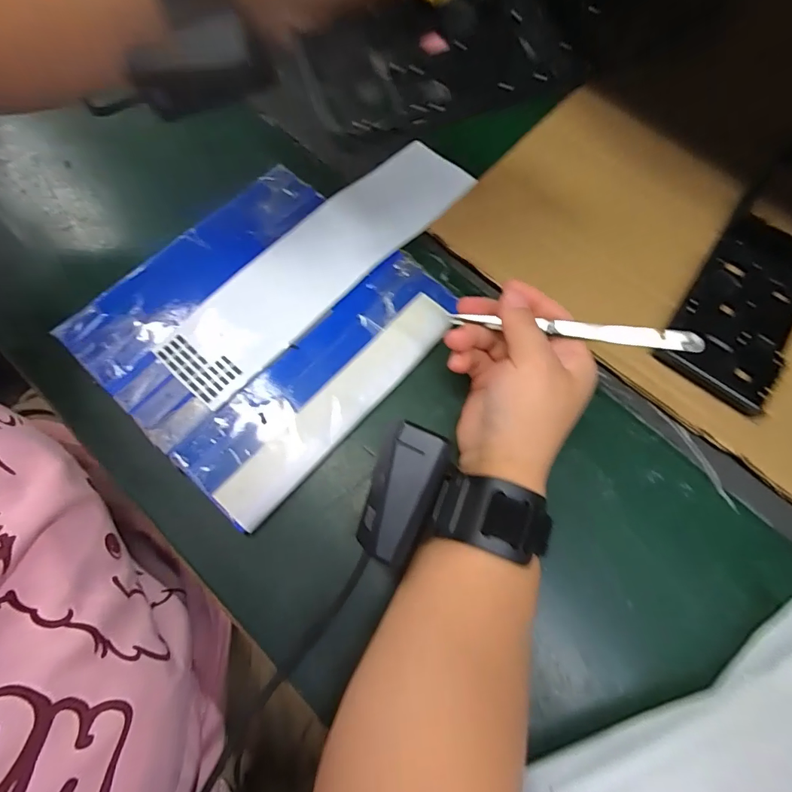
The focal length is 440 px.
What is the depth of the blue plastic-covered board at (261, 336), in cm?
29.8
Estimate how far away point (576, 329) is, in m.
0.250
